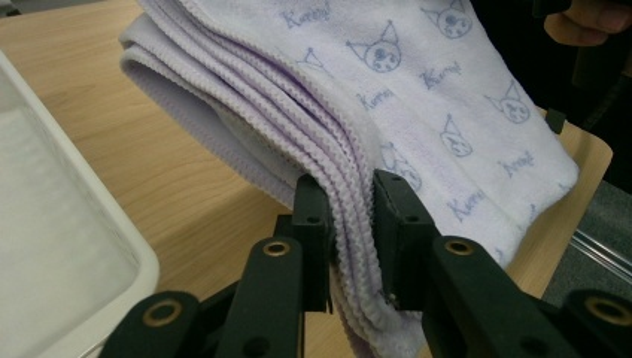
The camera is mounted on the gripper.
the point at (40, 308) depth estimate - 182 mm
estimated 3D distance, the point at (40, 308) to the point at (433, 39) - 278 mm
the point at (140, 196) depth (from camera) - 241 mm
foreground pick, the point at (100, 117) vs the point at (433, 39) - The point at (433, 39)
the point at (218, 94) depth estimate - 95 mm
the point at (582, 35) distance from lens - 204 mm
